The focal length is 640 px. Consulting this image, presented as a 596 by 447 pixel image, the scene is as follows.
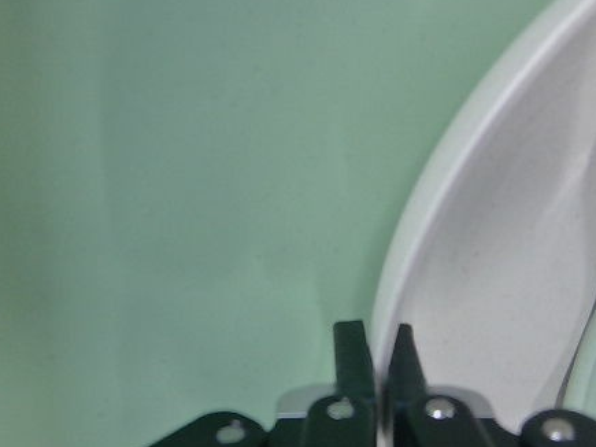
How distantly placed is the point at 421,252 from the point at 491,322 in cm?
4.4

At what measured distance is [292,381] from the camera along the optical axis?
7.11 inches

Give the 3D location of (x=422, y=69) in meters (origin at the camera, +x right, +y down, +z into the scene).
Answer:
(0.033, -0.041, 0.167)

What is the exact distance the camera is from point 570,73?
14.8 cm

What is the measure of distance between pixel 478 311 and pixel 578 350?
0.152 ft

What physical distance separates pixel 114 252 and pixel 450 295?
0.085 metres

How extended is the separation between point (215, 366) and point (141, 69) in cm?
7.7

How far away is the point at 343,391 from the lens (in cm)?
12.2

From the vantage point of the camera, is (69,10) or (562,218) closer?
(69,10)

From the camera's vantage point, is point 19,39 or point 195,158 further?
point 195,158

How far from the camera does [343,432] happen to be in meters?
0.107

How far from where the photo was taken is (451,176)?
0.145m

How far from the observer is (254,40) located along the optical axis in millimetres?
147

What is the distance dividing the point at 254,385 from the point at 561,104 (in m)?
0.107

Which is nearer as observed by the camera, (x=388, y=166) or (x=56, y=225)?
(x=56, y=225)

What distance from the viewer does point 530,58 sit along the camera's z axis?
5.56 inches

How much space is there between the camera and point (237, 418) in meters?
0.113

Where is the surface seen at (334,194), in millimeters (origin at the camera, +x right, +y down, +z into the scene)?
(10, -8, 167)

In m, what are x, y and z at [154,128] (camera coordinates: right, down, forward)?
(-0.032, -0.021, 0.143)

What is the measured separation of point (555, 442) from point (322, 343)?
0.085 metres

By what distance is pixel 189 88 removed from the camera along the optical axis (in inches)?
5.66

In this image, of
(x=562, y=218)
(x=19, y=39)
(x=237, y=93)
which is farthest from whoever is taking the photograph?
(x=562, y=218)

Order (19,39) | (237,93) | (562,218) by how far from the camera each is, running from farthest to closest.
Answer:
(562,218)
(237,93)
(19,39)
